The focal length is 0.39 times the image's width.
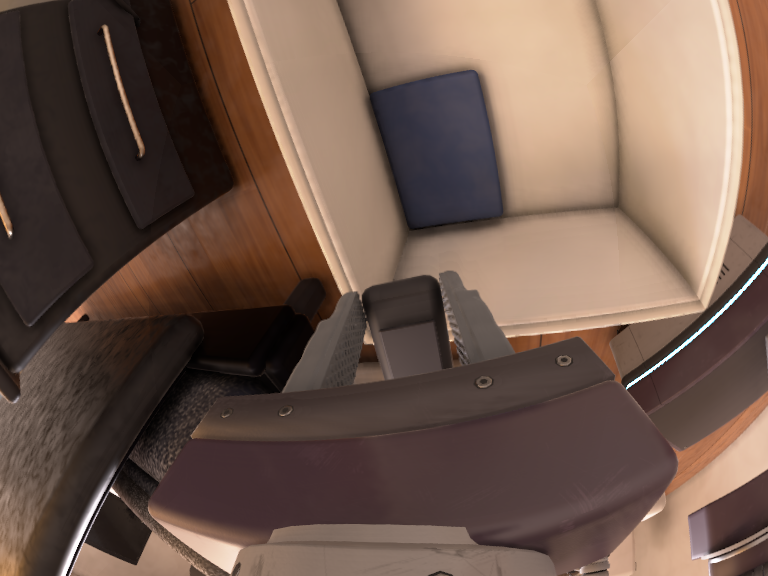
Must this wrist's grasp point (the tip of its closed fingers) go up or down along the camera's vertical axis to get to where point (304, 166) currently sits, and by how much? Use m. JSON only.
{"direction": "up", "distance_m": 0.108}

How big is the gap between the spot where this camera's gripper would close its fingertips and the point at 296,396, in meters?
0.116

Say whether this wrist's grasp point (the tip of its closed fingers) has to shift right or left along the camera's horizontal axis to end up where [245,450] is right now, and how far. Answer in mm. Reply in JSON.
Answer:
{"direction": "left", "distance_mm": 43}

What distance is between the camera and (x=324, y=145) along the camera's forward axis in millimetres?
254

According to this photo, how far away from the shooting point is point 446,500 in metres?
0.039

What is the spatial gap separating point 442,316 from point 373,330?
0.144 feet

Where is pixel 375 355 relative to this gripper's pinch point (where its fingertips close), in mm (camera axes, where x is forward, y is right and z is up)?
(588, -33, -170)

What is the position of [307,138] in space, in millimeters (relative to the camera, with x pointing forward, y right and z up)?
(227, -65, 127)

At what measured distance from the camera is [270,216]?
584mm

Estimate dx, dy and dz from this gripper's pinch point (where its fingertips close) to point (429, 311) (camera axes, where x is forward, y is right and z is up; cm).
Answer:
(-0.7, 1.6, -0.7)

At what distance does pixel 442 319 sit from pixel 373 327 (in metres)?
0.043

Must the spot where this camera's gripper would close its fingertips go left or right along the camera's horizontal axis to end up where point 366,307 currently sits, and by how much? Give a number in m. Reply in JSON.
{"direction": "left", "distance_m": 0.022}

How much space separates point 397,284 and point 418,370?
5.9 cm

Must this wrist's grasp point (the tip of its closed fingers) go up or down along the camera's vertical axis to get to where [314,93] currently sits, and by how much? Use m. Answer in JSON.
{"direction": "up", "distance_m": 0.193}

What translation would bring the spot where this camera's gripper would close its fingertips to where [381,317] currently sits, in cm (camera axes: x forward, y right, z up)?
(-0.4, -1.3, -1.1)

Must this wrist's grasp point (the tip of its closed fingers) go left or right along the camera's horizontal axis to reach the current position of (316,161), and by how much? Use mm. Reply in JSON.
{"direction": "left", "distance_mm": 69}

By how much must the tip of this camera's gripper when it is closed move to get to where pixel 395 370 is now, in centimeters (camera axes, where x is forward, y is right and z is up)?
(0.6, -0.4, -4.7)

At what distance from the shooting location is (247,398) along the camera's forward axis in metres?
0.080

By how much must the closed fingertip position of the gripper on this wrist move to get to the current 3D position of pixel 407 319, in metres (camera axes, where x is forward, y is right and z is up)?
(-0.004, 0.003, -0.012)

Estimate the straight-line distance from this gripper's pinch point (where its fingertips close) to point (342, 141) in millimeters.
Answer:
202
